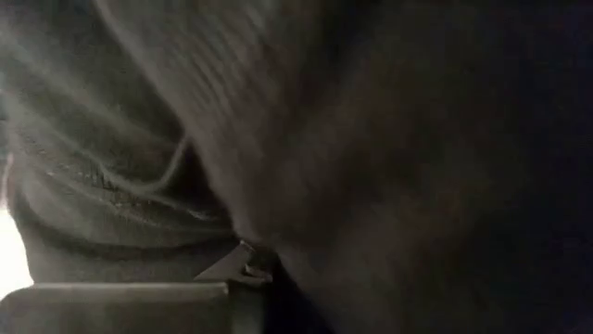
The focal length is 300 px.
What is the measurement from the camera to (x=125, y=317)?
1.35 inches

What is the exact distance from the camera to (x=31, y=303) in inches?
1.34

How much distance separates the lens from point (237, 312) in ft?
0.16

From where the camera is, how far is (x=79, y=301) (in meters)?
0.03
